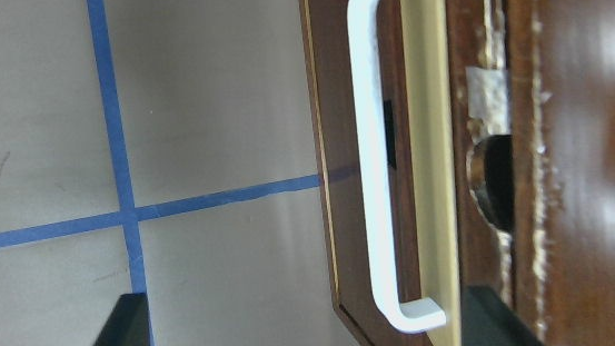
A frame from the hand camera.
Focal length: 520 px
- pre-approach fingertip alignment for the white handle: 2in to the right; 2in down
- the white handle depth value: 9in
